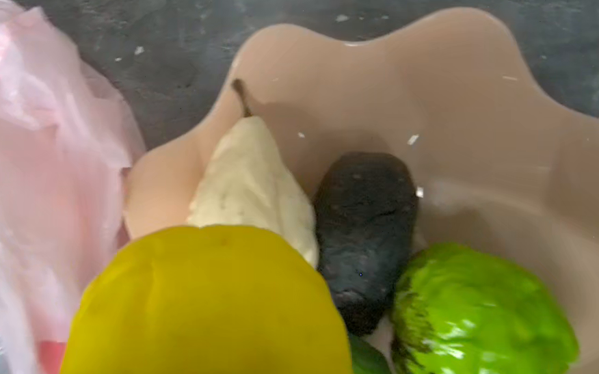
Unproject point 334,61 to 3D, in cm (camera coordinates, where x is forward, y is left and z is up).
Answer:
(24.7, -1.6, 6.3)

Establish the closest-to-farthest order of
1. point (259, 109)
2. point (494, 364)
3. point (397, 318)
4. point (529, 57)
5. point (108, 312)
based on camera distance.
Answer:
point (108, 312)
point (494, 364)
point (397, 318)
point (259, 109)
point (529, 57)

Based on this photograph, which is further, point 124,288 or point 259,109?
point 259,109

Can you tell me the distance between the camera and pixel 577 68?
294 mm

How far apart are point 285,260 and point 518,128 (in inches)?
7.84

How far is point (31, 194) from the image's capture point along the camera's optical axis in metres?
0.164

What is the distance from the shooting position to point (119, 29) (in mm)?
302

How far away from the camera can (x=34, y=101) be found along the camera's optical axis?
6.60 inches

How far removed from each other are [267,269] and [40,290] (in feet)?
0.433

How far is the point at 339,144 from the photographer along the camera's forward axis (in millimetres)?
273

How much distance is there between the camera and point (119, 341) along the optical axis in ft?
0.252

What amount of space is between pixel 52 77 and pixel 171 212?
92 millimetres

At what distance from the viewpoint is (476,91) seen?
0.819 ft

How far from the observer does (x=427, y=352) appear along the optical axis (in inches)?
8.09

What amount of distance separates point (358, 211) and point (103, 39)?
0.211 metres

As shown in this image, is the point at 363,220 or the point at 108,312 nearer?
the point at 108,312

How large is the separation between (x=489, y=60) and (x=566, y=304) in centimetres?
11.5

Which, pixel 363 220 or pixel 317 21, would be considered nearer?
pixel 363 220

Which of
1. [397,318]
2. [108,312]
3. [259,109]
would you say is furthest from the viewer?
[259,109]

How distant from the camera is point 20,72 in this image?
162 millimetres

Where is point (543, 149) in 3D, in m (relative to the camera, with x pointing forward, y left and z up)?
(0.250, -0.114, 0.019)

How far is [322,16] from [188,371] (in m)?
0.261

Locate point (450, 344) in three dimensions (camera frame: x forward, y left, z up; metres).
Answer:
(0.202, -0.056, -0.057)
